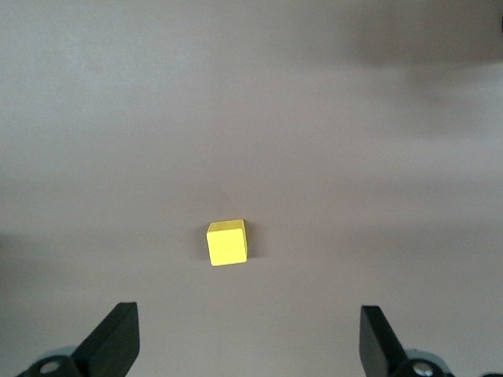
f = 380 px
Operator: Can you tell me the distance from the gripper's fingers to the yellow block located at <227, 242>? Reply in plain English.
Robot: The straight-line distance between the gripper tips and the yellow block located at <227, 242> is 360 millimetres.
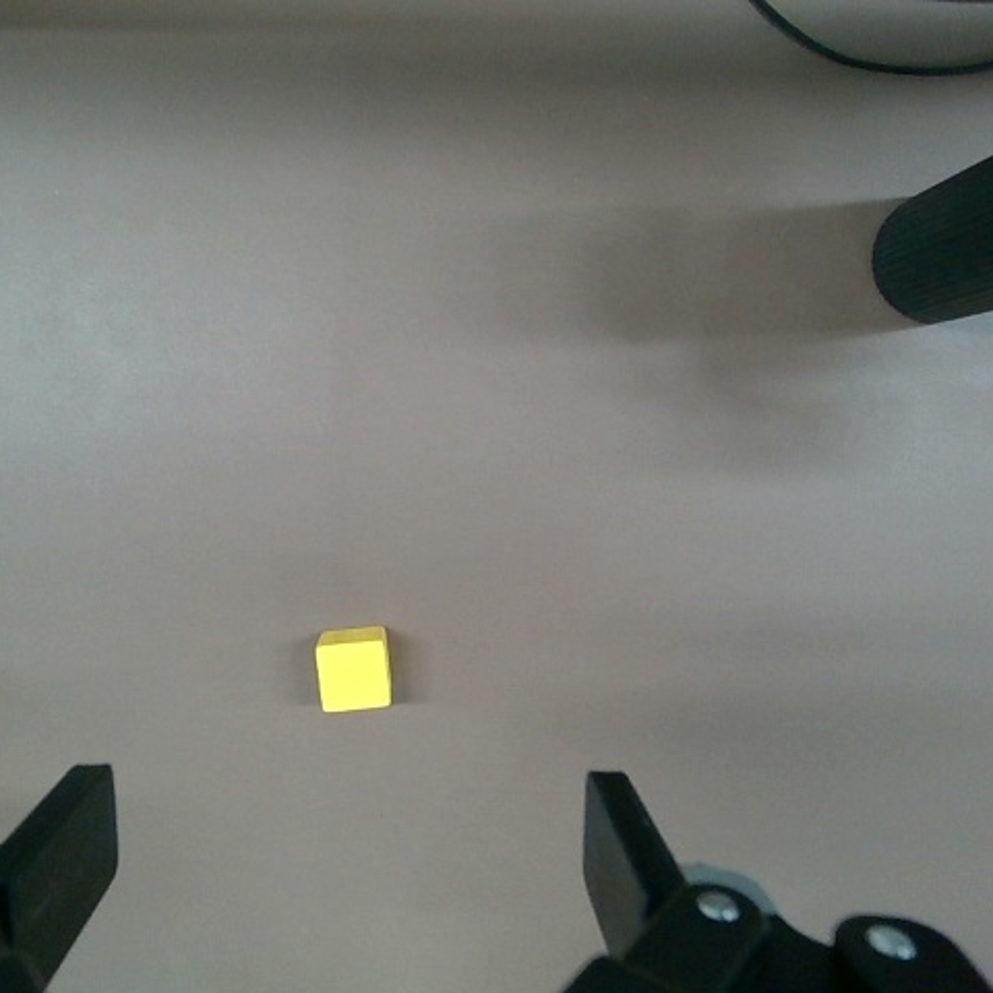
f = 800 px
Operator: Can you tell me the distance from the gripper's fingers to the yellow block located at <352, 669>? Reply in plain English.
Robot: The straight-line distance between the gripper tips and the yellow block located at <352, 669> is 417 millimetres.
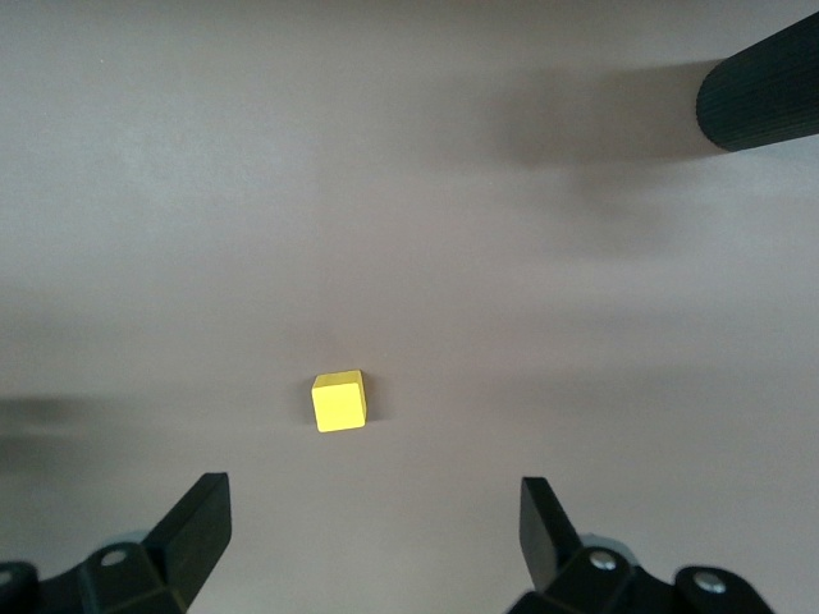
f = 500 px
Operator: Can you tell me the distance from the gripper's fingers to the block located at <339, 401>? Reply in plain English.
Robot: The straight-line distance between the gripper tips and the block located at <339, 401> is 359 millimetres.
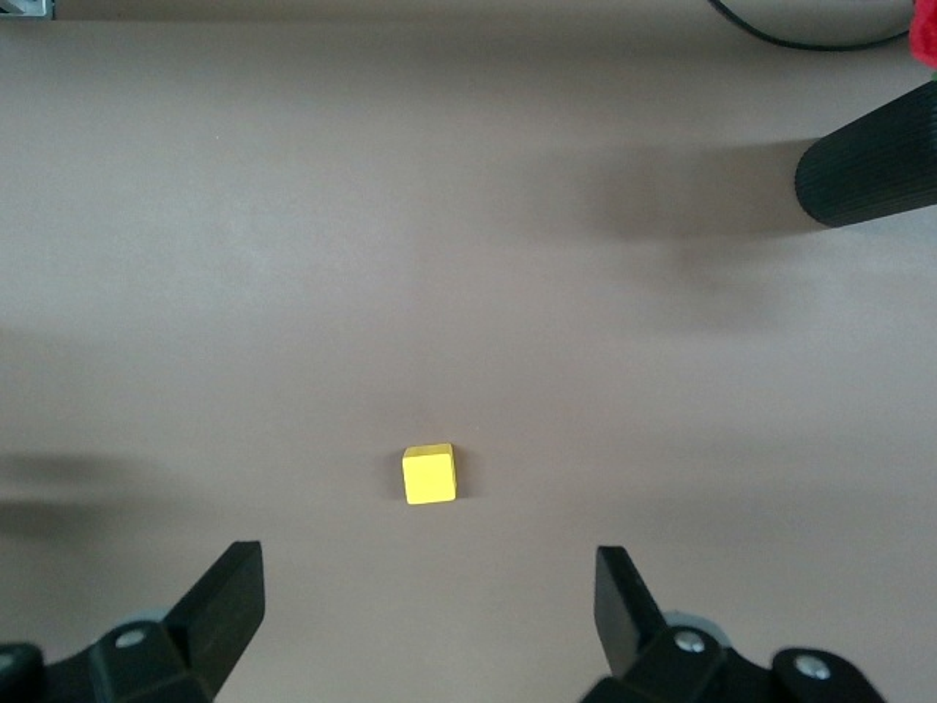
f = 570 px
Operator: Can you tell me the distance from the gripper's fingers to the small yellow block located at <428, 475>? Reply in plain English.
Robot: The straight-line distance between the gripper tips and the small yellow block located at <428, 475> is 418 millimetres.
